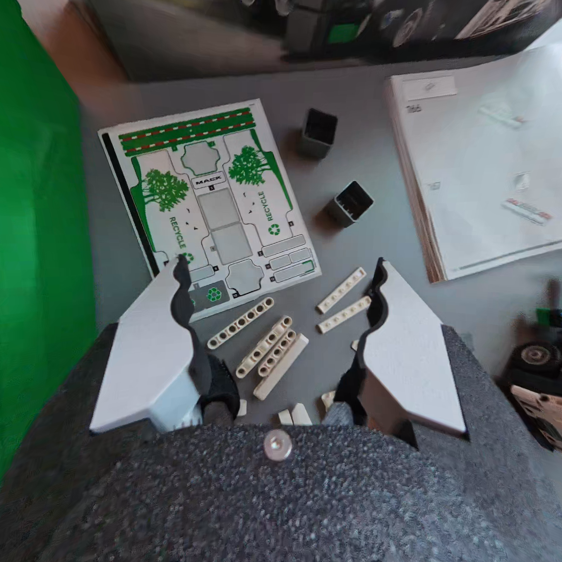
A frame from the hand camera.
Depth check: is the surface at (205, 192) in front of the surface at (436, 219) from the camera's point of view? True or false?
True.
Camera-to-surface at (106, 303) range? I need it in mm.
159 millimeters.
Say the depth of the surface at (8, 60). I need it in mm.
100 millimeters.
